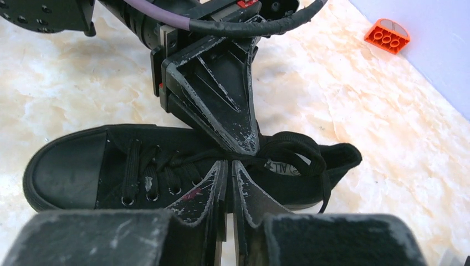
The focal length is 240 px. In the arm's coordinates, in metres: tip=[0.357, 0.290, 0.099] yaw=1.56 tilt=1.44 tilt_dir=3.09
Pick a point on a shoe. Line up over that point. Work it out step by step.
Shoe: pixel (115, 166)
Where the gripper would land: (205, 205)
Offset right in the image ≈ -0.074 m
Offset up in the image ≈ 0.010 m
Image right, in the arm's axes = (cos(yaw), sin(yaw)) = (cos(1.56), sin(1.56)) = (0.011, 1.000)
Image up, in the arm's axes = (-sin(yaw), cos(yaw)) = (-1.000, 0.011)
Move = offset right × image right + offset up × image up = -0.074 × (0.011, 1.000) + 0.010 × (-1.000, 0.011) = (-0.011, -0.074) m
Goal = tip + move = (0.357, 0.290) + (-0.011, -0.074) = (0.346, 0.216) m
Distance to move = √((-0.011)² + (-0.074)²) = 0.075 m
Lined up already (within 0.02 m)? 0.075 ≥ 0.02, so no
